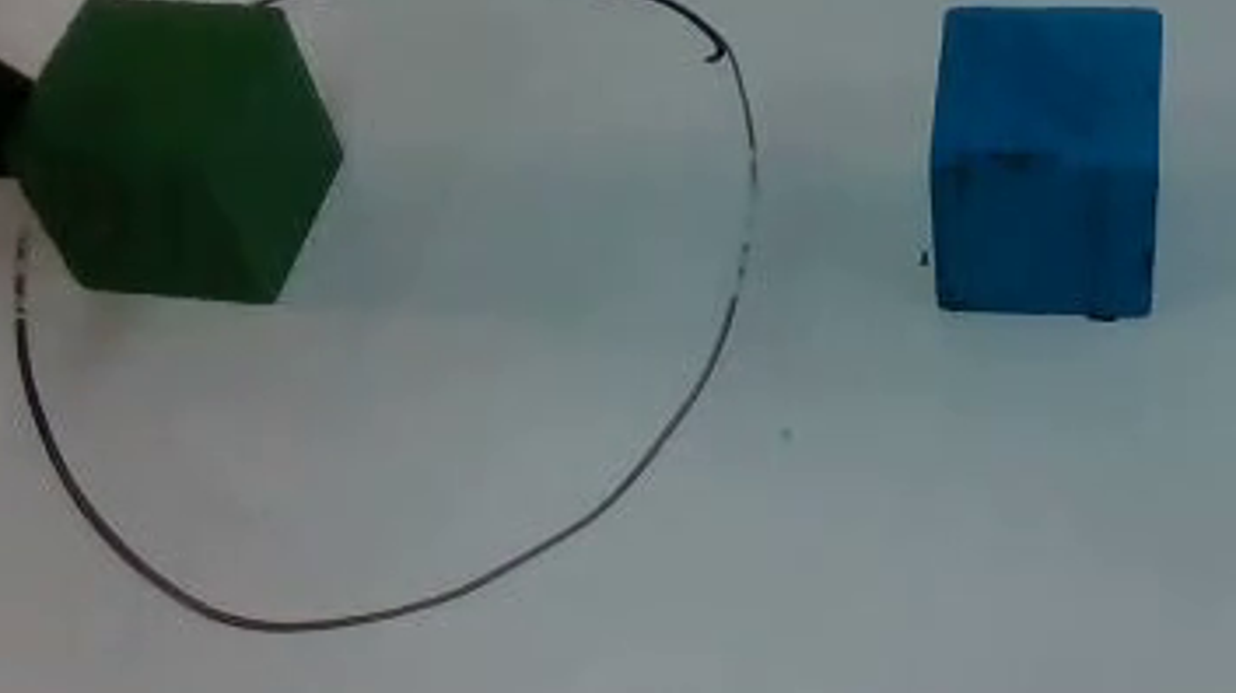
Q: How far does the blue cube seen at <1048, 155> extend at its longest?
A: 6.7cm.
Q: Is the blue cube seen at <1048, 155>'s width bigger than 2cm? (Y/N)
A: Y.
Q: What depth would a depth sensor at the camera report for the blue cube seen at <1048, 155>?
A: 43.7cm.
